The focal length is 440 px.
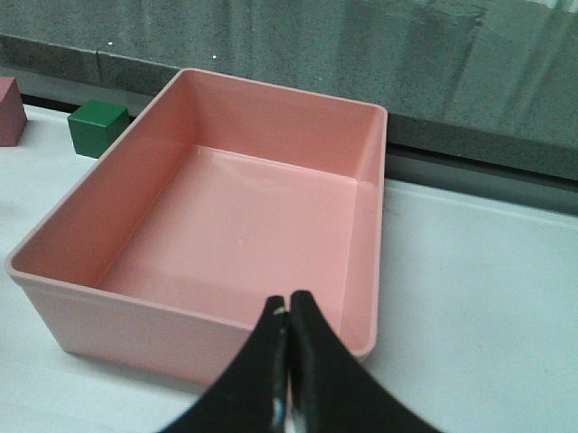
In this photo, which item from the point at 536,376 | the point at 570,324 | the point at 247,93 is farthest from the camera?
the point at 247,93

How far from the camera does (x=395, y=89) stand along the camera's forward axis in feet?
1.824

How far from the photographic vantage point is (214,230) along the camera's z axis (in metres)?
0.462

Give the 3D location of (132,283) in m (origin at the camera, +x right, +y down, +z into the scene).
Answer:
(-0.137, 0.070, 0.400)

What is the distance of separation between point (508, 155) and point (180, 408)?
433 millimetres

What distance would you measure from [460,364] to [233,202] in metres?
0.276

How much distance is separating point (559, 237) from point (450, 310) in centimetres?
20.3

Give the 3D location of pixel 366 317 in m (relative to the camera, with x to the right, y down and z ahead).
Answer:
(0.055, 0.076, 0.303)

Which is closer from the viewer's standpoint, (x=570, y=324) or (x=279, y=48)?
(x=570, y=324)

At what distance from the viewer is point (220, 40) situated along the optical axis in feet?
1.988

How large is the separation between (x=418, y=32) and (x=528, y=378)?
546mm

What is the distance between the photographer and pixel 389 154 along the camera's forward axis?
55.4cm

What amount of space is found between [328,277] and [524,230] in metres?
0.262

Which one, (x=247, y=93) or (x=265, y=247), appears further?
(x=247, y=93)

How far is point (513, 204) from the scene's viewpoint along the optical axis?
566mm

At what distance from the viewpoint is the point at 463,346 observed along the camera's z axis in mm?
398

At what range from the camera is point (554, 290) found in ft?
1.523

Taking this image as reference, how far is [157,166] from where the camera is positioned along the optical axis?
47.6 cm

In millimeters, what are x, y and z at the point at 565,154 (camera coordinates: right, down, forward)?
(312, -57, 501)

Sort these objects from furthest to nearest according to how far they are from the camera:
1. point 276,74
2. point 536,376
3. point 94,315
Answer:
point 276,74 > point 536,376 > point 94,315

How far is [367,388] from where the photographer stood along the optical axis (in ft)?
0.235

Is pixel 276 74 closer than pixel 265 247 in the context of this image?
No

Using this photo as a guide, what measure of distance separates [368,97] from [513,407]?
0.348 metres
